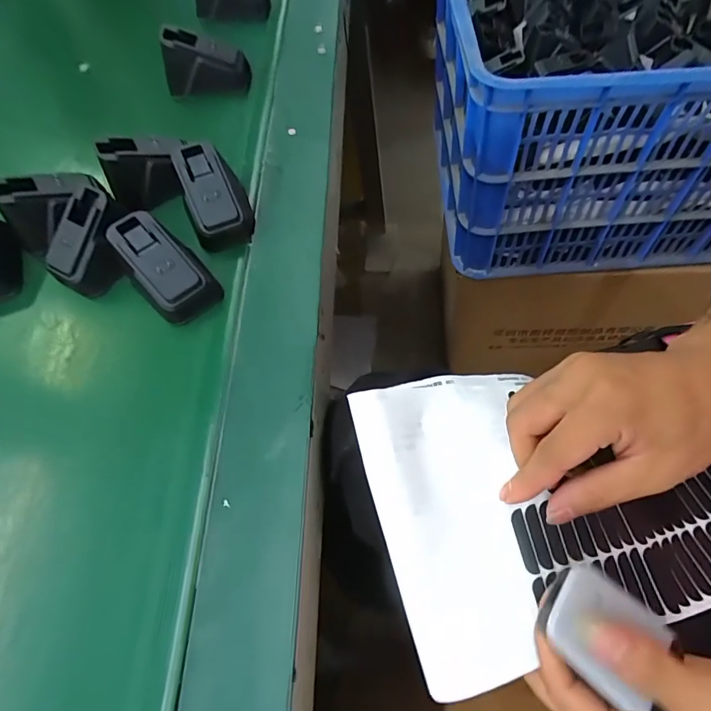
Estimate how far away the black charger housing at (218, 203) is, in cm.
31.6
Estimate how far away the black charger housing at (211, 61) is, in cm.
38.0
